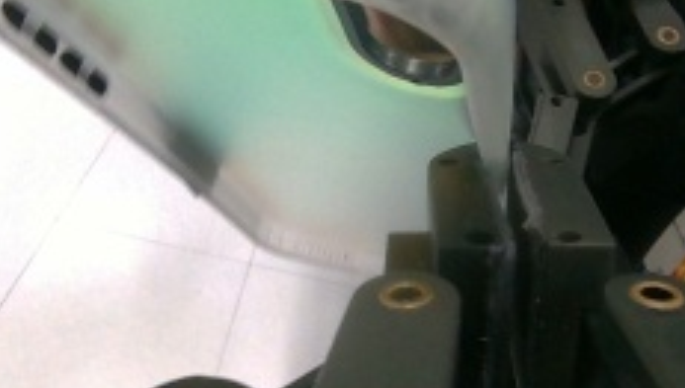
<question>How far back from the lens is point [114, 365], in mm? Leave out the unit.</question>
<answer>282</answer>
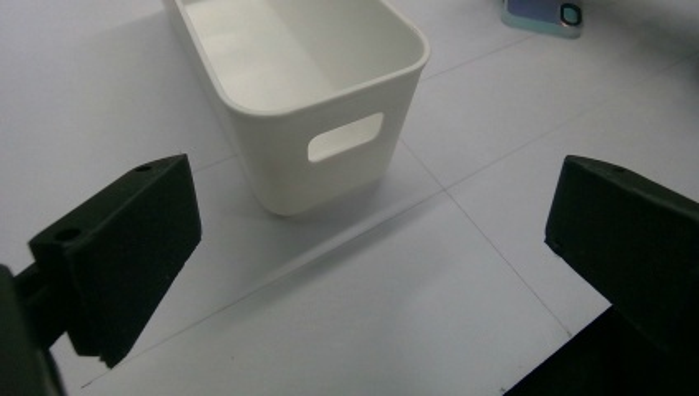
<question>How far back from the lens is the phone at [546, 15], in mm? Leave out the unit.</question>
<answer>345</answer>
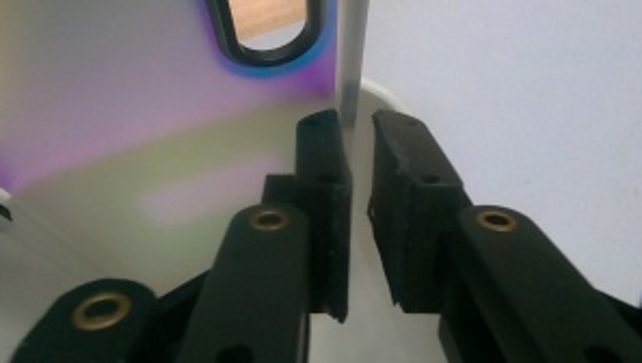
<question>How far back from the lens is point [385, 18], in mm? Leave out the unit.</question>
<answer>234</answer>
